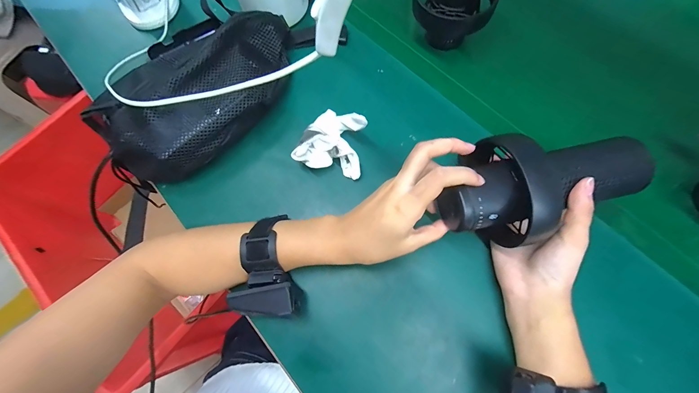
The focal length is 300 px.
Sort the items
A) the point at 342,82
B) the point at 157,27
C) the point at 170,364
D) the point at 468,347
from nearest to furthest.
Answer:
the point at 468,347 < the point at 342,82 < the point at 157,27 < the point at 170,364

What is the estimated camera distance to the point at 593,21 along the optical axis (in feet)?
1.90

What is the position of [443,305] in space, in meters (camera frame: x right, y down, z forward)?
(0.096, 0.112, 0.303)

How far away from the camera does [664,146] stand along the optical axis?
0.34m

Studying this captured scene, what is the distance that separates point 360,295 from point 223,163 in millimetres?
231

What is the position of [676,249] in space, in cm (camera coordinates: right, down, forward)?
(41.0, 6.6, 37.1)

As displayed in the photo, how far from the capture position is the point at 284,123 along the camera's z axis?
389 millimetres

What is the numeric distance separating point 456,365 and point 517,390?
0.08 metres

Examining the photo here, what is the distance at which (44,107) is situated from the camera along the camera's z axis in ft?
2.51

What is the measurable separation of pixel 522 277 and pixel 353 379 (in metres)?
0.19

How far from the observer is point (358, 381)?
0.967ft

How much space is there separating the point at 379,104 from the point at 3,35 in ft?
3.79

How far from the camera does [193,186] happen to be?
0.37 metres

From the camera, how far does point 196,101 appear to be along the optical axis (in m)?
0.31

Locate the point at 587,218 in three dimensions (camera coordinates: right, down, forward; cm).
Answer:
(19.1, 1.8, 23.6)

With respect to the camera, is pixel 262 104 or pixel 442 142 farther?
pixel 262 104

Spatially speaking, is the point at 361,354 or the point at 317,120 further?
the point at 317,120

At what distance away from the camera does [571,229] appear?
0.795ft

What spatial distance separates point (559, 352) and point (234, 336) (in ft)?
1.48

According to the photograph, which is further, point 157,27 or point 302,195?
point 157,27

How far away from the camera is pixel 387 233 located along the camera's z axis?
0.844 ft

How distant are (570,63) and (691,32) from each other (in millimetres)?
315

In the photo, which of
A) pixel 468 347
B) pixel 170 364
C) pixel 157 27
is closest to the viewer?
pixel 468 347
